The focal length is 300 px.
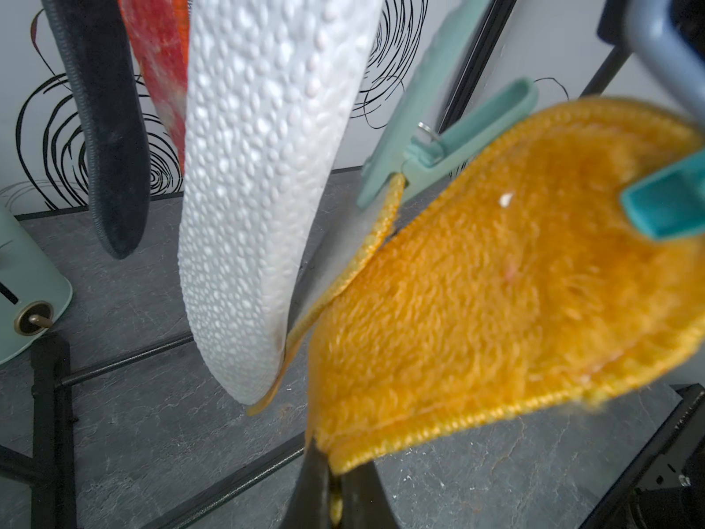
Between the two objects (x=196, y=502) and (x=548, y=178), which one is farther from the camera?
(x=196, y=502)

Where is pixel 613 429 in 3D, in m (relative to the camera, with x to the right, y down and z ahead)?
(0.404, 0.240, 0.480)

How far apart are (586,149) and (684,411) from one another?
2.423ft

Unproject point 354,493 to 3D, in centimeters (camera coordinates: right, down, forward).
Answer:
(0.0, 4.8, 6.5)

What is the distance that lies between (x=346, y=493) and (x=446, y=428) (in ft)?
0.085

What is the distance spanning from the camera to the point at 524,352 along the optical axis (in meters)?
0.062

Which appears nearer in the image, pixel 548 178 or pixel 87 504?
pixel 548 178

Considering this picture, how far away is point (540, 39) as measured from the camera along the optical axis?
65.4cm

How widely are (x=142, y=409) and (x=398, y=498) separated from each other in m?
0.320

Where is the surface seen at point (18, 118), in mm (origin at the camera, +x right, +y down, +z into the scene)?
(-490, -200, 405)

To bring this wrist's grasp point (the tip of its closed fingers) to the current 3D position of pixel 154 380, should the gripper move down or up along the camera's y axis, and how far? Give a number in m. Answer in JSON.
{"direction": "down", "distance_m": 0.087}

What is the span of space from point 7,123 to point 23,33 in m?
0.122

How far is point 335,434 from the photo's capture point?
7.6cm

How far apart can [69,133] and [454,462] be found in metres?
0.734

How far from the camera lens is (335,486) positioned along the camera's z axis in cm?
6.9

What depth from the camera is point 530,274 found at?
6.5 centimetres

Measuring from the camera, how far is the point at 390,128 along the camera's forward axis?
0.079 m

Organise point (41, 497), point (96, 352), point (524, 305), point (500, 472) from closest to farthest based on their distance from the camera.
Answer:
point (524, 305), point (41, 497), point (96, 352), point (500, 472)

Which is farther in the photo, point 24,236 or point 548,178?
point 24,236

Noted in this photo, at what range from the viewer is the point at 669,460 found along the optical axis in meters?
0.461

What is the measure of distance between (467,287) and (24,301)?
0.464 metres

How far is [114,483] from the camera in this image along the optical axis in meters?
0.293

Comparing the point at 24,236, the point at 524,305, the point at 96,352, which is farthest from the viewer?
the point at 96,352

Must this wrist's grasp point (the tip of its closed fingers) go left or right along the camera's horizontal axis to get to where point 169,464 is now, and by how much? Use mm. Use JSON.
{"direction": "left", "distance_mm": 198}

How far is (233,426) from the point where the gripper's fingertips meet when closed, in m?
0.322

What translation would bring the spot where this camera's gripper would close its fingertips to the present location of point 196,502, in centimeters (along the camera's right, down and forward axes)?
(-16.0, 18.4, 20.5)

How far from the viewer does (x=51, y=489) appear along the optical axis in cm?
26.3
